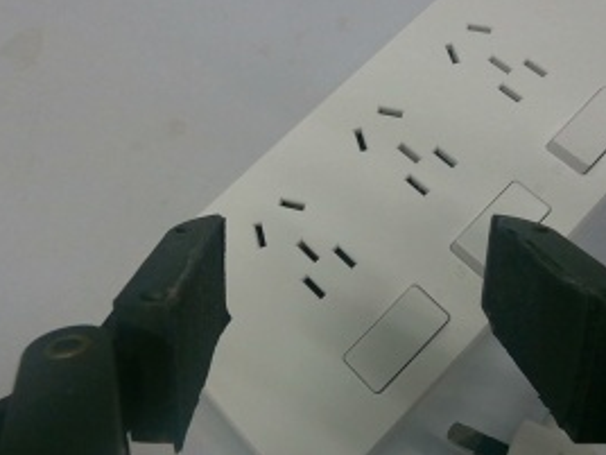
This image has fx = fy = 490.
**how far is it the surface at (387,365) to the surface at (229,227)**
approximately 6.3 centimeters

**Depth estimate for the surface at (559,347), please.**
approximately 7.5 centimeters

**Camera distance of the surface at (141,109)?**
approximately 20.1 centimeters

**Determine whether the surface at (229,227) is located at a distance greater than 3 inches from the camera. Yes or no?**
yes

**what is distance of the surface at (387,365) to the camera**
approximately 13.6 centimeters

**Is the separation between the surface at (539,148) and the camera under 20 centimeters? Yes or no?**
yes

